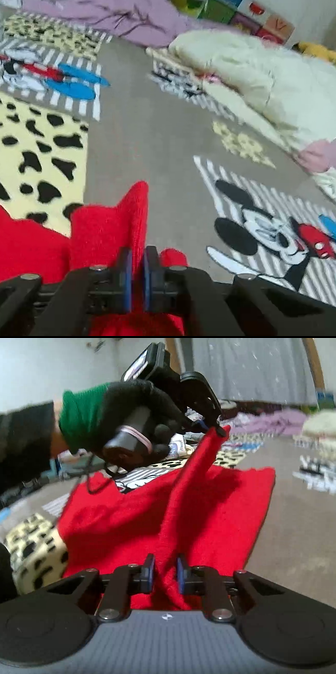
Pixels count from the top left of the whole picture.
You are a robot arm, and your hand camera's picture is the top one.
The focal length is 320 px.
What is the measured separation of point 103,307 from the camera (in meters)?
0.096

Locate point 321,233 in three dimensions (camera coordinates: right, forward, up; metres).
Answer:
(0.283, 0.518, -0.116)

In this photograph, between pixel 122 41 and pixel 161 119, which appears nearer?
pixel 161 119

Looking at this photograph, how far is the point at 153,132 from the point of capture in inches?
20.85

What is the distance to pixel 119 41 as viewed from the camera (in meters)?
1.019

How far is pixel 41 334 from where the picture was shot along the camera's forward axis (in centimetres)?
6.2

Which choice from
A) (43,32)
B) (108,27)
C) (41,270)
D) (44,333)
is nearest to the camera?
(44,333)

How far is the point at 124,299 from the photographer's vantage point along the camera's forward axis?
96mm

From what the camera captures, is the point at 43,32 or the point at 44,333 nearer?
the point at 44,333

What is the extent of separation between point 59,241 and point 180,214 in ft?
0.541

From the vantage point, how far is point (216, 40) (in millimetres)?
988

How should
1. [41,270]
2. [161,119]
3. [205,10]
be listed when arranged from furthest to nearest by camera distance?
[205,10], [161,119], [41,270]

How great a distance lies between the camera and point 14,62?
20.73 inches

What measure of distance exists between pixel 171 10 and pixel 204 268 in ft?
3.943

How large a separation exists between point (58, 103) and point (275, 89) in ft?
1.998

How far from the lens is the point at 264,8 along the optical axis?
4.896 ft

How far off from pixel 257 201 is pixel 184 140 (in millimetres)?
166

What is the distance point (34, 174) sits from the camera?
1.015ft

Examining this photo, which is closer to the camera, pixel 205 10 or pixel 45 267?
pixel 45 267

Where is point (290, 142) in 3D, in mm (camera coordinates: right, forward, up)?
(323, 781, 67)

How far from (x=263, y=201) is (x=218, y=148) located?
0.150 metres

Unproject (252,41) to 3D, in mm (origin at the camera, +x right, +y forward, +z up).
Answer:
(299, 1013, 439)

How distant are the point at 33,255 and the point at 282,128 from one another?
734 mm
